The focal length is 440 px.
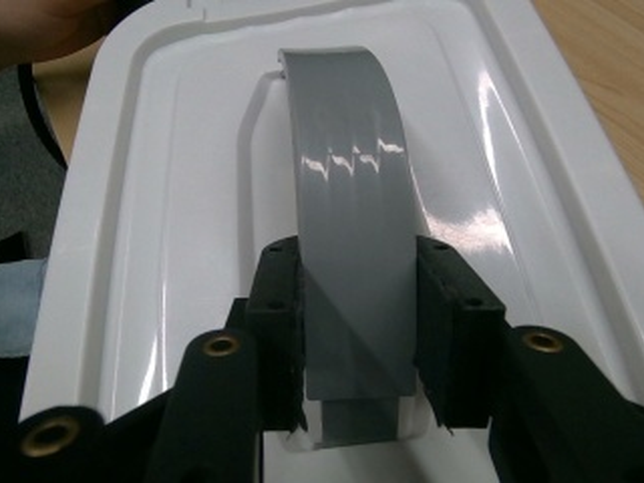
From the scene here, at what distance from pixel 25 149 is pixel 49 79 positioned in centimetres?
93.9

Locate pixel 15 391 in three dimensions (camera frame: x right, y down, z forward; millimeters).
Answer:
(-182, 89, 255)

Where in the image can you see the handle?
(345,182)

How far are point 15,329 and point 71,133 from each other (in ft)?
0.501

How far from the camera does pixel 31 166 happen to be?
1.096 m

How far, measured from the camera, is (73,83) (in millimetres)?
358

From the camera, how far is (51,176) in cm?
107.3

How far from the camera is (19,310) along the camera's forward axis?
0.326m

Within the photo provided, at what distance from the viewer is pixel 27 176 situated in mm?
1081

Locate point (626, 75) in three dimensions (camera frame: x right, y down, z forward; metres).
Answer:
(0.211, -0.115, 0.303)

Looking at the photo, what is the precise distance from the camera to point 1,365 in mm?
261

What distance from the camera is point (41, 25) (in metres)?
0.280

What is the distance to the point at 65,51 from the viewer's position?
31.5cm
